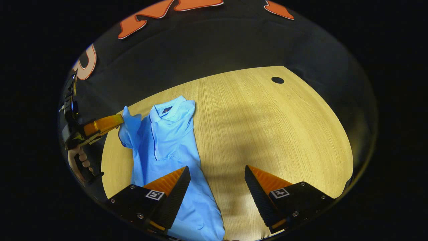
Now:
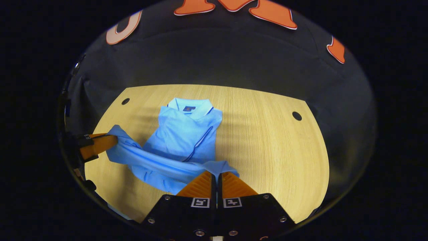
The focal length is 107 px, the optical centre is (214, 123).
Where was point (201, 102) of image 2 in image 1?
[175, 100]
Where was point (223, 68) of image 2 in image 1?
[184, 63]
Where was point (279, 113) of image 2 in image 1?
[256, 83]
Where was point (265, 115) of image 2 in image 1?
[241, 90]
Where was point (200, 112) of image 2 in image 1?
[174, 109]
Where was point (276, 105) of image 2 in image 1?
[251, 77]
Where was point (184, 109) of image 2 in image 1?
[163, 112]
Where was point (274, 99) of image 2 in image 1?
[247, 73]
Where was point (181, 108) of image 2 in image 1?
[160, 112]
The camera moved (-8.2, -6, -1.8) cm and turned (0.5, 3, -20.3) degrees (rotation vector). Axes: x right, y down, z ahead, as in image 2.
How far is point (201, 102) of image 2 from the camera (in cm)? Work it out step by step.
In image 1: (175, 100)
Lens distortion: too large to triangulate
Depth by eye ≈ 42.5 cm
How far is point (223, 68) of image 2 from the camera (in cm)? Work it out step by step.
In image 1: (184, 63)
Lens distortion: too large to triangulate
Depth by eye ≈ 40.9 cm
